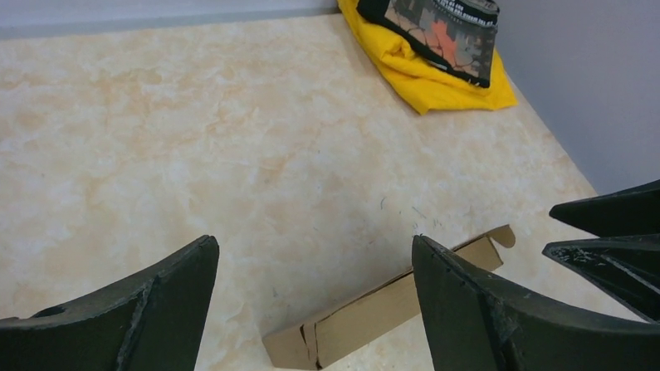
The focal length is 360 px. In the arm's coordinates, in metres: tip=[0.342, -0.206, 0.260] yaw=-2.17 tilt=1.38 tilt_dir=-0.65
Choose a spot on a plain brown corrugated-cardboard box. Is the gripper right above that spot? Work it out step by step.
Plain brown corrugated-cardboard box: at (306, 346)
Spot straight below the gripper: (245, 333)
Gap right in the image ≈ 0.030 m
Gap up in the image ≈ -0.026 m
Image right, in the arm's axes = (cos(yaw), sin(yaw)) = (cos(-2.17), sin(-2.17)) = (-0.564, -0.826)
Image up, in the arm's axes = (-sin(yaw), cos(yaw)) = (0.826, -0.564)
Move = gap right × image right + gap up × image up = 0.030 × (-0.564, -0.826) + (-0.026) × (0.826, -0.564) = (-0.038, -0.010) m
Target = tip + move = (0.342, -0.206) + (-0.038, -0.010) = (0.304, -0.216) m
Distance to move = √((-0.038)² + (-0.010)²) = 0.039 m
Lined up (within 0.02 m)? 0.039 ≥ 0.02, so no
